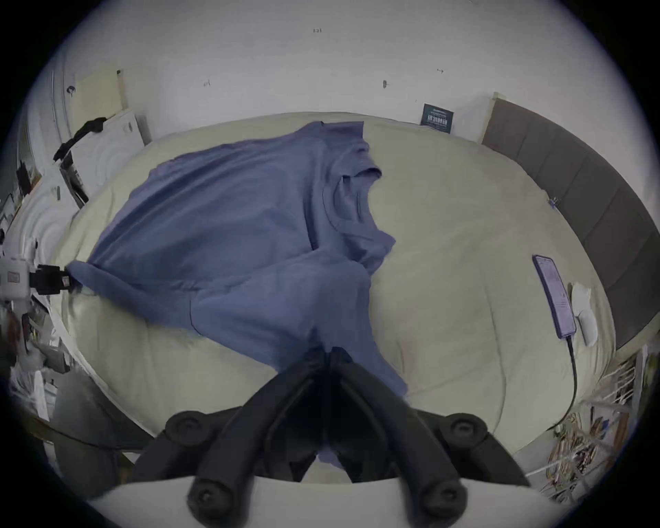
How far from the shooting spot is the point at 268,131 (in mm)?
522

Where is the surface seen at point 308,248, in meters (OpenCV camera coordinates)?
(-0.024, -0.017, 0.209)

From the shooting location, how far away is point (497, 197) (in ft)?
1.049

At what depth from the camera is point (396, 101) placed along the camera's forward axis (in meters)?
0.723

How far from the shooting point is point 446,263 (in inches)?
8.57

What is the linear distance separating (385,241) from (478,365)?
0.567 feet

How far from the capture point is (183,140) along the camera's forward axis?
0.601 meters

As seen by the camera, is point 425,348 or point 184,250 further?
point 184,250

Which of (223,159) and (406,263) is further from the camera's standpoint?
(223,159)

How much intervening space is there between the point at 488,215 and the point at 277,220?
368 mm

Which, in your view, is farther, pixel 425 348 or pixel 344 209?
pixel 344 209

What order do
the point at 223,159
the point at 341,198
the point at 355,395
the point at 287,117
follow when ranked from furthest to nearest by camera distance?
1. the point at 287,117
2. the point at 223,159
3. the point at 341,198
4. the point at 355,395

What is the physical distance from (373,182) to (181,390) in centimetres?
38.6

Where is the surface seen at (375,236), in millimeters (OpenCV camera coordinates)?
(53, -33, 221)

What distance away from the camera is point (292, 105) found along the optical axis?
30.75 inches

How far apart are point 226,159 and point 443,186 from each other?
0.461 meters

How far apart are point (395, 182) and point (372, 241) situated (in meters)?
0.177

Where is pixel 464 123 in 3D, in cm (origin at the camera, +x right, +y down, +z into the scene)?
(73.9, -77.6, 71.5)

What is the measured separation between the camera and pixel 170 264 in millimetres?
193

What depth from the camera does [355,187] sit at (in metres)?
0.287

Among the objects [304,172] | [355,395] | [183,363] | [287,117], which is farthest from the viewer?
[287,117]

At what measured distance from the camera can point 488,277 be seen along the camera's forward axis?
205mm

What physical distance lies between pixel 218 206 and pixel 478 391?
0.398 meters
